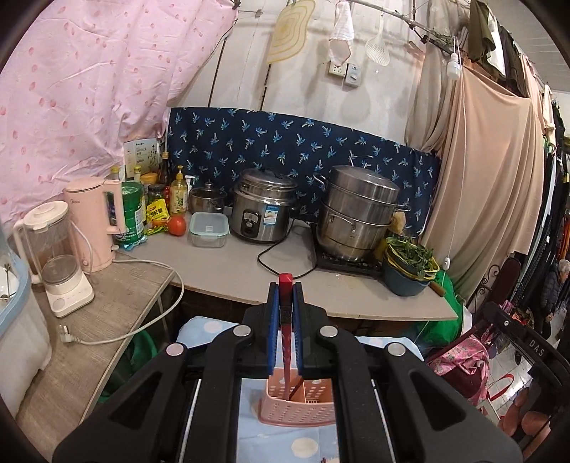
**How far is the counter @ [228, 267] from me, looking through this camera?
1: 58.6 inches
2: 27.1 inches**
2

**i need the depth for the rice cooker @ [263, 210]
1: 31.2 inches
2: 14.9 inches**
1

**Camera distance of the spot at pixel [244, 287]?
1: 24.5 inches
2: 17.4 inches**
1

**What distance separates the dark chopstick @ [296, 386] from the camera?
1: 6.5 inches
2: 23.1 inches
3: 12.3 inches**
3

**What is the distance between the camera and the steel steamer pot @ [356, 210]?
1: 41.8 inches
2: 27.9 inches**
2

